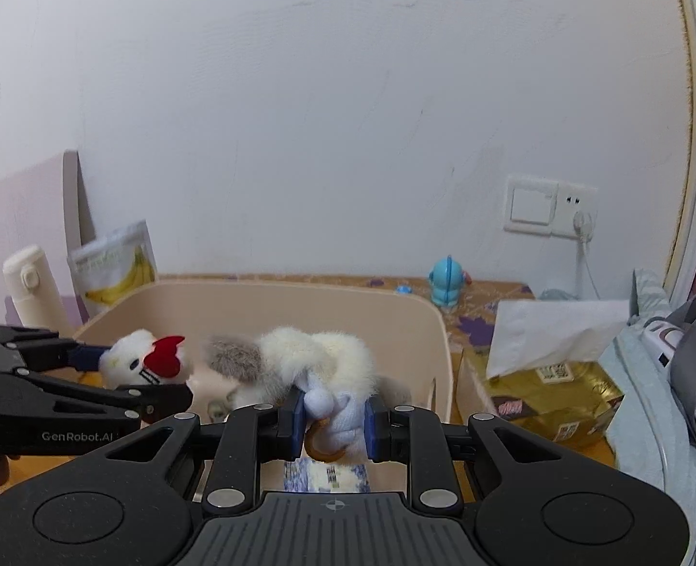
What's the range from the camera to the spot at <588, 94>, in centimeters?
41.6 centimeters
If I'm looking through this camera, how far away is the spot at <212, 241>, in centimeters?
60.6 centimeters
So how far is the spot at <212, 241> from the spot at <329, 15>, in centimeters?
42.6 centimeters
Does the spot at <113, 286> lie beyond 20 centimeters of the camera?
Yes
